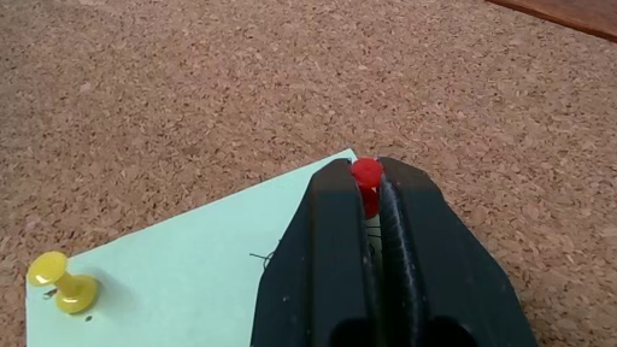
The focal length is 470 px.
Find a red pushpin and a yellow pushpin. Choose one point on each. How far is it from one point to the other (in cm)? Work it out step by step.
Red pushpin: pixel (365, 170), depth ≈ 9.3 cm
Yellow pushpin: pixel (76, 290), depth ≈ 9.0 cm
Difference across the image ≈ 6.1 cm
Depth difference = 9.3 - 9.0 = 0.3 cm
Distance = √(difference across the image² + depth difference²) = √(6.1² + 0.3²) = 6.1 cm
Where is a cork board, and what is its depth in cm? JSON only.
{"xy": [148, 56], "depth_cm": 14.1}
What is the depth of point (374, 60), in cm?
13.3
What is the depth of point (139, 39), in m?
0.146
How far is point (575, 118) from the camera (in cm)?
11.5
